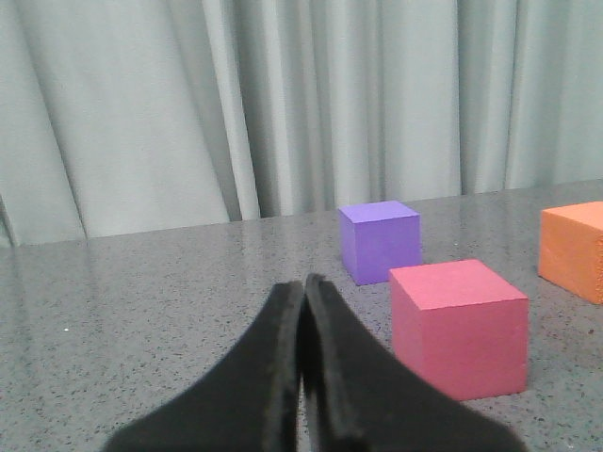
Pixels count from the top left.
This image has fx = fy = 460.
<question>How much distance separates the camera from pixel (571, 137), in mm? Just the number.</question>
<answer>725</answer>
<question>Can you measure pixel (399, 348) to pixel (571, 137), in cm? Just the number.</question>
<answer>59.1</answer>
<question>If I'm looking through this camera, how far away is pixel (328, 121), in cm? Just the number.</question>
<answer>67.6</answer>
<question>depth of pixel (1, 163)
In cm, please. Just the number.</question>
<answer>60.9</answer>
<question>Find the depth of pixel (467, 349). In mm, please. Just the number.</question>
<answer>252</answer>
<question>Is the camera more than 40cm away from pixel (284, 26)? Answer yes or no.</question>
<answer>yes</answer>
